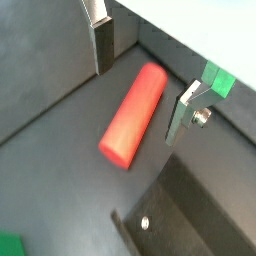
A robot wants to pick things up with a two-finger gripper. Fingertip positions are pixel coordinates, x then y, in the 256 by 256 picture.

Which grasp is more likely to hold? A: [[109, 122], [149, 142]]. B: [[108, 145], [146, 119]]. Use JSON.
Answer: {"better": "A", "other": "too_narrow"}

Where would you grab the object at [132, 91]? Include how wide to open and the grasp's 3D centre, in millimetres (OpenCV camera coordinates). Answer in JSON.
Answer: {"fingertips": [[119, 105], [155, 126]], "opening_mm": 73, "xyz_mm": [21, -18, 278]}

